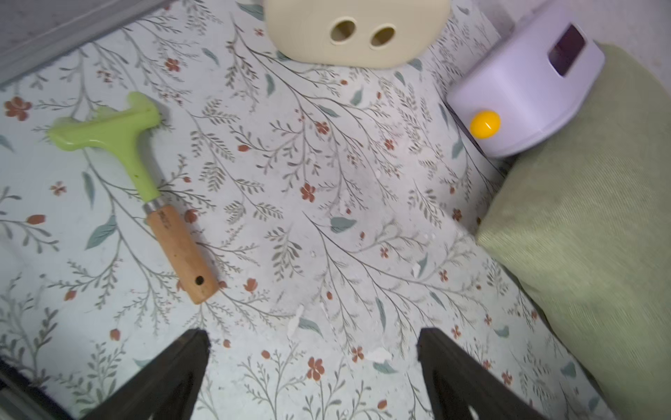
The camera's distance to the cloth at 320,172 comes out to 10.1 inches.
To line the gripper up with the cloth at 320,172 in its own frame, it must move 0.2 inches up.
